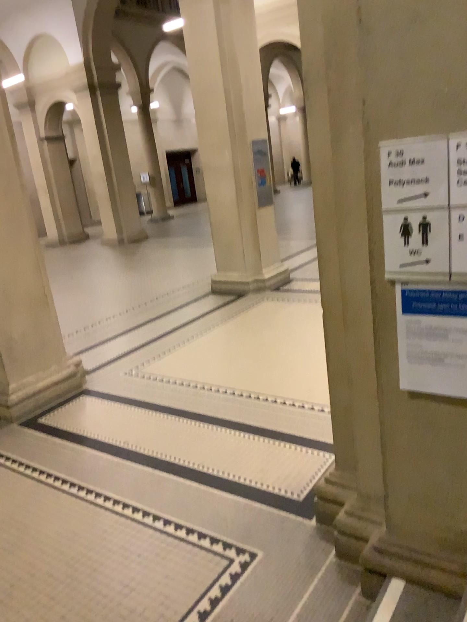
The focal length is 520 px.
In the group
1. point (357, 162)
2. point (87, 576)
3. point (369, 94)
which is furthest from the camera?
point (87, 576)

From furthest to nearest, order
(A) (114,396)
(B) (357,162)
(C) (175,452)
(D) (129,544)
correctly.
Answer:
1. (A) (114,396)
2. (C) (175,452)
3. (D) (129,544)
4. (B) (357,162)

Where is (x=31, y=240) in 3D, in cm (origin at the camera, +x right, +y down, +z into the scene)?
(-170, -54, 436)

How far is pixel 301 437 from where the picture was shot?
3.29 m

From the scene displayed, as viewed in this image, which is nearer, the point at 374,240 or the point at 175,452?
the point at 374,240

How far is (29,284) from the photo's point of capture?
4.36 meters

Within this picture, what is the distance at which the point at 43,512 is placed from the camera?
2.88 m

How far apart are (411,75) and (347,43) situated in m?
0.27

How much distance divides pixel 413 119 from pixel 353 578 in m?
1.88

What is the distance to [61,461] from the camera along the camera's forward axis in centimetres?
346

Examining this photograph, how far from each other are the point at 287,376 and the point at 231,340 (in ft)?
2.89

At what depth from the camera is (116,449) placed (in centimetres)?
339

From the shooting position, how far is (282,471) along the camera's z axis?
3.13 meters

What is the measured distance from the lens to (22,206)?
4.32 metres

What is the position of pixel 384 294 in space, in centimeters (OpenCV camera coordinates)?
(55, -4, 185)

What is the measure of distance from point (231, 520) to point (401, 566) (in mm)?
929

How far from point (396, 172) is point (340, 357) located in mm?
837

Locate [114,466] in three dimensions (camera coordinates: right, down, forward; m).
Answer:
(-0.75, 1.04, 3.29)

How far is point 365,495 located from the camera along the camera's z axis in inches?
90.9

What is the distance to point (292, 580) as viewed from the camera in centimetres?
227

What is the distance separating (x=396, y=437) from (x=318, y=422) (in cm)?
162

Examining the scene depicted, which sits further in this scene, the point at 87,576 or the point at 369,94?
the point at 87,576

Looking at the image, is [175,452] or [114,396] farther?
[114,396]
